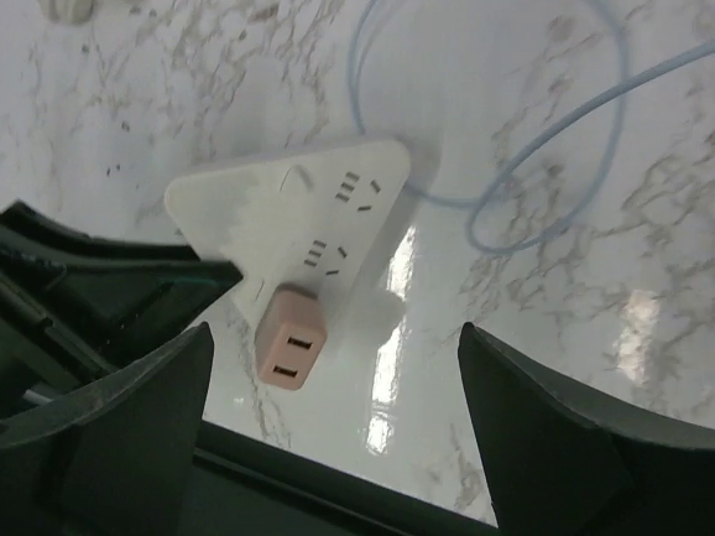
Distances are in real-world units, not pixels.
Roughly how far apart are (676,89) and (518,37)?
0.083 metres

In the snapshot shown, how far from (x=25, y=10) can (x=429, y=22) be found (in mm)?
390

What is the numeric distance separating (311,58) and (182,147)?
122mm

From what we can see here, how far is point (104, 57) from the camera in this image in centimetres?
39.5

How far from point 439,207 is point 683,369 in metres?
0.150

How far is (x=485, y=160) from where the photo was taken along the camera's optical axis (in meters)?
0.278

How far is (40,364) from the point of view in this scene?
0.733 ft

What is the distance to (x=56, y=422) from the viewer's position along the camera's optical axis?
7.7 centimetres

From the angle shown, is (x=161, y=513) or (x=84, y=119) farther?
(x=84, y=119)

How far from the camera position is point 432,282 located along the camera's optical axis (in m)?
0.292

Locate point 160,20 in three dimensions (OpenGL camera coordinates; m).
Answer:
(-0.154, 0.193, -0.370)

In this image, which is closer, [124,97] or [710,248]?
[710,248]

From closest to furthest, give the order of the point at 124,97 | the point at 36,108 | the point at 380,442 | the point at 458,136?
the point at 458,136
the point at 380,442
the point at 124,97
the point at 36,108

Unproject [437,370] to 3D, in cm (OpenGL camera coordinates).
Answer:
(4.8, -6.2, -29.2)

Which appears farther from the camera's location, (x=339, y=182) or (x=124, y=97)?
(x=124, y=97)

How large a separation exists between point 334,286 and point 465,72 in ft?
0.477

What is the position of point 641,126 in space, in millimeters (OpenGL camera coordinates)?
(144, 71, -248)

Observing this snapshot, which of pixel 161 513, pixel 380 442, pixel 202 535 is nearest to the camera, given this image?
pixel 161 513

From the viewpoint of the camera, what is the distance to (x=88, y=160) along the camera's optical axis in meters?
0.405

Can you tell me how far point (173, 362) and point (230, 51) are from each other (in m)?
0.296

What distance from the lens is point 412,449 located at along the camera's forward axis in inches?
11.79

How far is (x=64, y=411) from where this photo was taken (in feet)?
0.273

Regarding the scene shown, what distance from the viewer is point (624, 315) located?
9.97 inches
